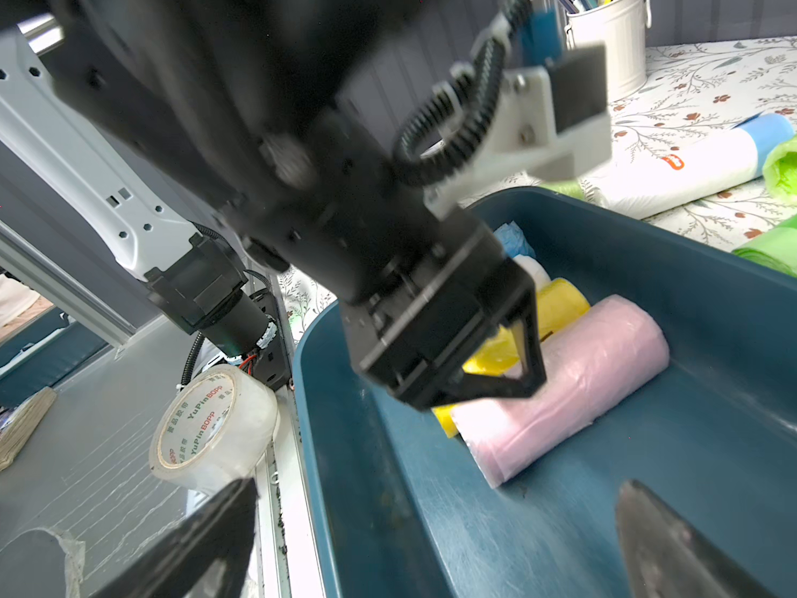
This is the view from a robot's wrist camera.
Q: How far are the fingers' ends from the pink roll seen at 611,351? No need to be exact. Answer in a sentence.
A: The fingertips are 0.15 meters from the pink roll seen at 611,351.
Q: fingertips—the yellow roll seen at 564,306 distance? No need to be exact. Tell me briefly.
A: 0.18 meters.
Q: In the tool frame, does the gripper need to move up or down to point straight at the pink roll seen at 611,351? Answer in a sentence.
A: In the gripper's own frame, the vertical direction toward the pink roll seen at 611,351 is down.
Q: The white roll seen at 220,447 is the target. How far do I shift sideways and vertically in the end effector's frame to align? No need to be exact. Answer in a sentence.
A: In the tool frame, pointing the fingers straight at the white roll seen at 220,447 calls for a shift of 0.18 meters to the left and 0.15 meters down.
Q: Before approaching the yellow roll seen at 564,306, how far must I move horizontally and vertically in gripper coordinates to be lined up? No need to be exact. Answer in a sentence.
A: To center the yellow roll seen at 564,306 on the tool axis, the gripper moves 0.08 meters to the right and 0.03 meters down.
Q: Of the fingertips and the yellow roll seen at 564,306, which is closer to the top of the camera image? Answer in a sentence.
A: The yellow roll seen at 564,306 is nearer the top of the camera image than the fingertips.
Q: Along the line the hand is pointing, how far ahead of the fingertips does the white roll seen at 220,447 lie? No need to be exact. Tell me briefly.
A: 0.15 meters.
